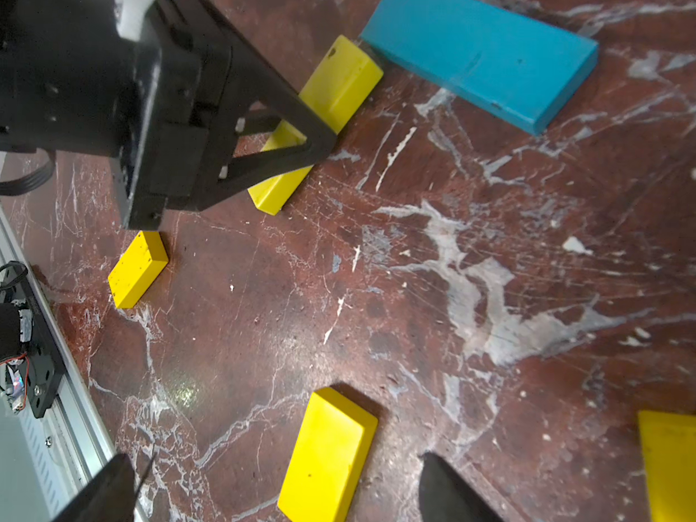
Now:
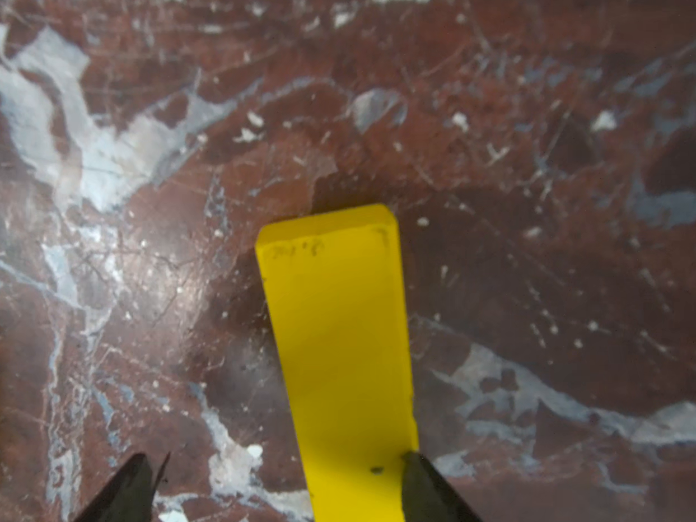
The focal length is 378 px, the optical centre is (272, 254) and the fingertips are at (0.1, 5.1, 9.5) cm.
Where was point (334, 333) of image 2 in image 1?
out of view
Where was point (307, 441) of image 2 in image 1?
out of view
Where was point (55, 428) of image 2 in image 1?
[406, 507]
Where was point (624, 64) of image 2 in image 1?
out of view
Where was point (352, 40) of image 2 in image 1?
out of view
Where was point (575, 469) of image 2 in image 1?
out of view
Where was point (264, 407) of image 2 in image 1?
out of view
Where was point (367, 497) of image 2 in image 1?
out of view
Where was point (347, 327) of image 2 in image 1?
out of view
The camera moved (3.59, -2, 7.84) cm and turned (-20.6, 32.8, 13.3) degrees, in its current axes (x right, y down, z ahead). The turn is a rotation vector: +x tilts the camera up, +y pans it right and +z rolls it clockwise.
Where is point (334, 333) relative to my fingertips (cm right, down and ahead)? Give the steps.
In image 1: out of view, so can't triangulate
Estimated depth ≈ 8.6 cm
Right of the camera = (x − centre x) × depth / focal length = (334 − 272) × 8.6 / 378 = 1.4 cm
Down from the camera = (y − centre y) × depth / focal length = (333 − 254) × 8.6 / 378 = 1.8 cm
From the fingertips = (right, down, depth) − fingertips = (1.4, 1.8, 8.6) − (0.1, 5.1, 9.5) = (1.3, -3.3, -0.9) cm
Between the fingers? no
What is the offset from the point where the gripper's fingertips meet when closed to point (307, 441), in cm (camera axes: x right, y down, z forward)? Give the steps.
In image 1: out of view, so can't triangulate
Estimated depth ≈ 9.7 cm
Right of the camera ≈ 0.9 cm
Down from the camera ≈ 4.4 cm
From the fingertips = (right, down, depth) − fingertips = (0.9, 4.4, 9.7) − (0.1, 5.1, 9.5) = (0.8, -0.7, 0.2) cm
Between the fingers? yes
